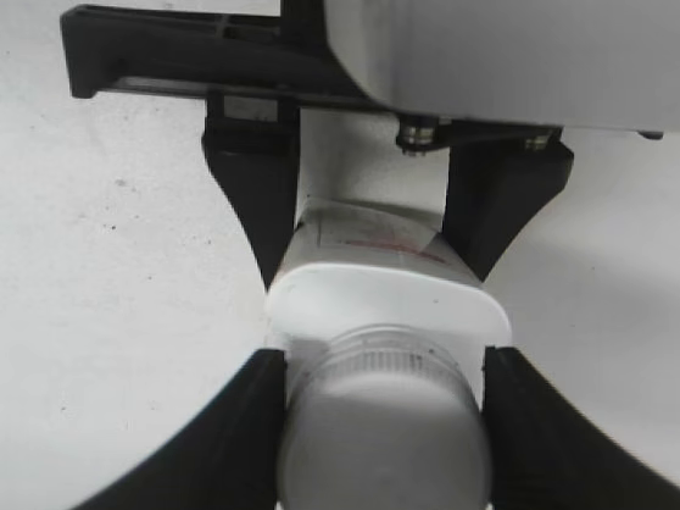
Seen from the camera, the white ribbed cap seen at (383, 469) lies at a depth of 10.5 centimeters.
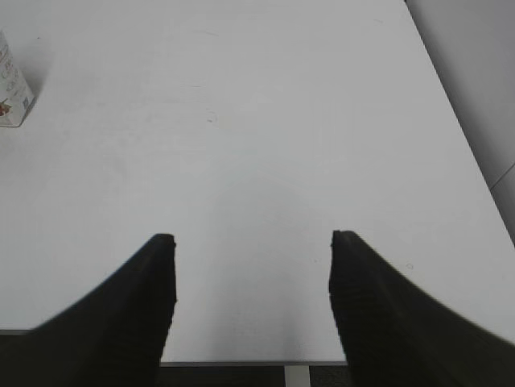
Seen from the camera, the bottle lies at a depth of 40.8 centimeters.
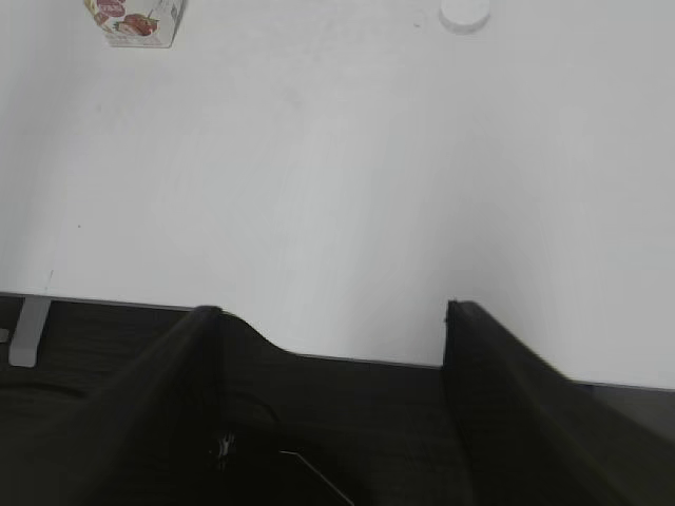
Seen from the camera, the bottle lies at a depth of 40.5 centimeters.
